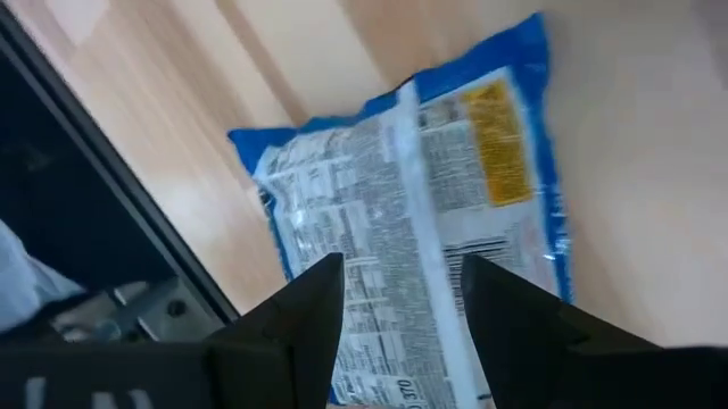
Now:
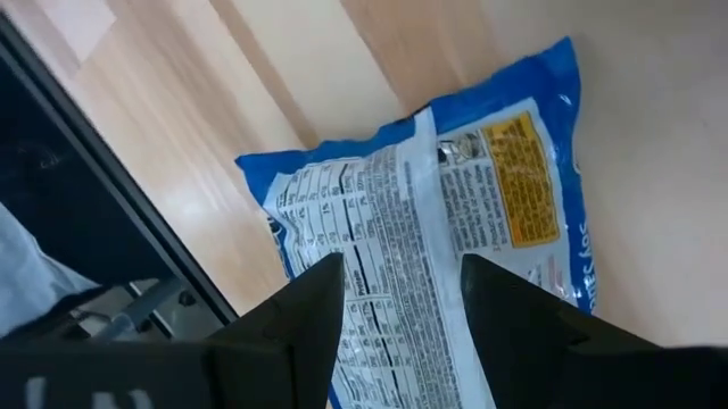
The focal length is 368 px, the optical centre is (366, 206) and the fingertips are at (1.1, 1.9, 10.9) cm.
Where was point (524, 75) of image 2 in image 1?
[500, 47]
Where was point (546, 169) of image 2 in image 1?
[520, 131]
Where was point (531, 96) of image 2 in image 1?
[505, 64]
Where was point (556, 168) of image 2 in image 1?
[529, 130]
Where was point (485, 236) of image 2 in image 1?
[464, 197]
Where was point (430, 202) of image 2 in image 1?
[412, 164]
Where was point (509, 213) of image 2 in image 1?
[486, 173]
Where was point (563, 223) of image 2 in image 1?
[537, 183]
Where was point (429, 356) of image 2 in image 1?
[414, 318]
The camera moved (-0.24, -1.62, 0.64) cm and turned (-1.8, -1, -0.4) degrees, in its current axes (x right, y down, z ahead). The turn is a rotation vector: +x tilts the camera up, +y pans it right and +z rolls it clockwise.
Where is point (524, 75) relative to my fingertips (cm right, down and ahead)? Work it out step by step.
Same point in image 1: (500, 47)
Lens distortion: small
Without the rotation = (500, 47) rotated by (1.8, 1, 0.4) degrees = (510, 33)
Shift in y = 33 − 75 = -42 px
Pixels from centre = 33 − 206 = -173 px
Depth = (focal length × move down − pixels from centre × move ahead) / shift = (368 × (-1.62) − (-173) × 0.64) / (-42) = (-596.16 − (-110.72)) / (-42) = -485.44 / (-42) = 11.6 cm
Right of the camera = (x − centre x) × depth / focal length = (524 − 366) × 11.6 / 368 = 5.0 cm
Down from the camera = (y − centre y) × depth / focal length = (75 − 206) × 11.6 / 368 = -4.1 cm
Offset = (right, down, depth) − fingertips = (5.0, -4.1, 11.6) − (1.1, 1.9, 10.9) = (3.9, -6.0, 0.7) cm
Between the fingers? no
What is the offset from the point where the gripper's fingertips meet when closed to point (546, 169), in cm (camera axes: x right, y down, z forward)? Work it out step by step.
Same point in image 1: (520, 131)
Lens distortion: small
Without the rotation = (520, 131) rotated by (1.8, 1, 0.4) degrees = (529, 119)
Shift in y = 119 − 169 = -50 px
Pixels from centre = 119 − 206 = -87 px
Depth = (focal length × move down − pixels from centre × move ahead) / shift = (368 × (-1.62) − (-87) × 0.64) / (-50) = (-596.16 − (-55.68)) / (-50) = -540.48 / (-50) = 10.8 cm
Right of the camera = (x − centre x) × depth / focal length = (546 − 366) × 10.8 / 368 = 5.3 cm
Down from the camera = (y − centre y) × depth / focal length = (169 − 206) × 10.8 / 368 = -1.1 cm
Offset = (right, down, depth) − fingertips = (5.3, -1.1, 10.8) − (1.1, 1.9, 10.9) = (4.2, -3.0, -0.1) cm
Between the fingers? no
